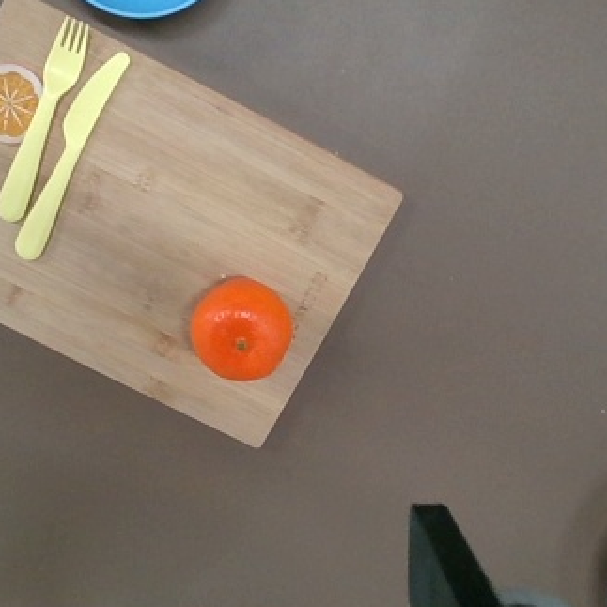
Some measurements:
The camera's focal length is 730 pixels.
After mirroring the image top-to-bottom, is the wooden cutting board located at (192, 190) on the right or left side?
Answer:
Left.
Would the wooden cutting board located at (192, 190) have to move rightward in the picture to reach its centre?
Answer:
Yes.
